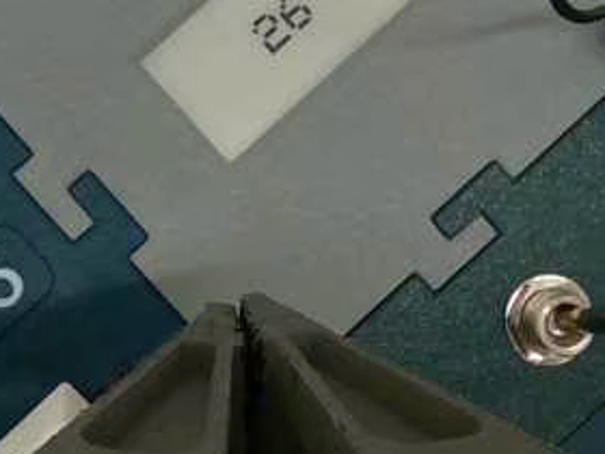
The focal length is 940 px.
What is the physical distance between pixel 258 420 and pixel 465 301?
0.199 ft

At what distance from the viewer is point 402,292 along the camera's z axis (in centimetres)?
17.6

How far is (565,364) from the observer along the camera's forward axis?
182mm

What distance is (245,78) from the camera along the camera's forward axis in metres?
0.169

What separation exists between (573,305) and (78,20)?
0.103 metres

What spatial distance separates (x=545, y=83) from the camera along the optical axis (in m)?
0.179

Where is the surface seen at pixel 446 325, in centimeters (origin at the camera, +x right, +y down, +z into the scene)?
(2.5, 1.8, 17.8)

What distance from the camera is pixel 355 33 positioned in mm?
173

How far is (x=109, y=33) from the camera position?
0.164 m

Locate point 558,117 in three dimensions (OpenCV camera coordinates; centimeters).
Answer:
(4.6, -2.1, 18.0)

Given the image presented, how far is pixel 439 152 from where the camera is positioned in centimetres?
17.6

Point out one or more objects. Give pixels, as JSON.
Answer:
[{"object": "bottom slider", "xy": [39, 433]}]

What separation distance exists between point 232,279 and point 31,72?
0.170 ft

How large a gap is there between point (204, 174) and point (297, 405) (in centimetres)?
7.1

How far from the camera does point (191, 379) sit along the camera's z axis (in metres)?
0.106
